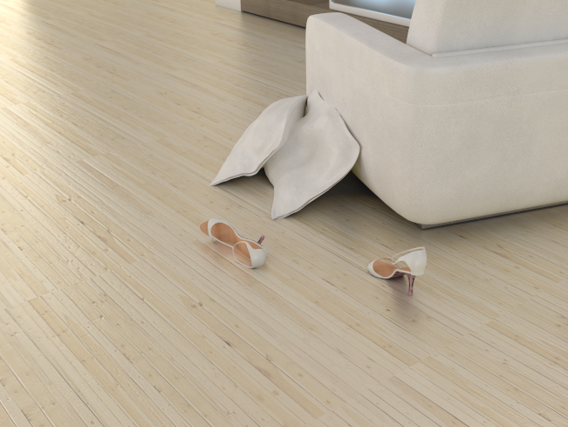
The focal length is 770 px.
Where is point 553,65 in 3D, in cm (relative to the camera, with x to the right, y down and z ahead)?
(80, -44, 228)

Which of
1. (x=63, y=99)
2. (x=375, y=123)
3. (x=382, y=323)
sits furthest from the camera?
(x=63, y=99)

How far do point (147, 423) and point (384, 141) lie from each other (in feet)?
3.75

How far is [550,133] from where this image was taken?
2381 millimetres

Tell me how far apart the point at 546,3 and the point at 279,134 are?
101cm

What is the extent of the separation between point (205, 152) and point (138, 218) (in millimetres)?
624

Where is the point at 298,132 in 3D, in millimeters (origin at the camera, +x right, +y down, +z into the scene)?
(55, -299, 2843)

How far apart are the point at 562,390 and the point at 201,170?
65.7 inches

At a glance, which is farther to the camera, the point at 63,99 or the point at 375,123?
the point at 63,99

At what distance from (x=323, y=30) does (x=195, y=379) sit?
1.43 meters

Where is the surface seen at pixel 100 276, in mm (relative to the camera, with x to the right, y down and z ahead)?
(-547, 187, 2327)

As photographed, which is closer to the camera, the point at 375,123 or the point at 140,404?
the point at 140,404

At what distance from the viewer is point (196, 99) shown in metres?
3.85

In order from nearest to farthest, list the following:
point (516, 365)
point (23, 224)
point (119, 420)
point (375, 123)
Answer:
point (119, 420), point (516, 365), point (375, 123), point (23, 224)

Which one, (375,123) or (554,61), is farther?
(375,123)

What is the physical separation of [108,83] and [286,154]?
65.3 inches

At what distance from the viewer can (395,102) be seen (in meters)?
2.30

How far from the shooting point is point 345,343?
1.99 m

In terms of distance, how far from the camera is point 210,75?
13.8ft

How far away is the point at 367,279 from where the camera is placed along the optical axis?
226cm

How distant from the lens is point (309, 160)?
281cm

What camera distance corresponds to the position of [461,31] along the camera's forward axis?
7.45 feet

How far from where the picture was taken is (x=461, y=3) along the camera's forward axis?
2.20 metres
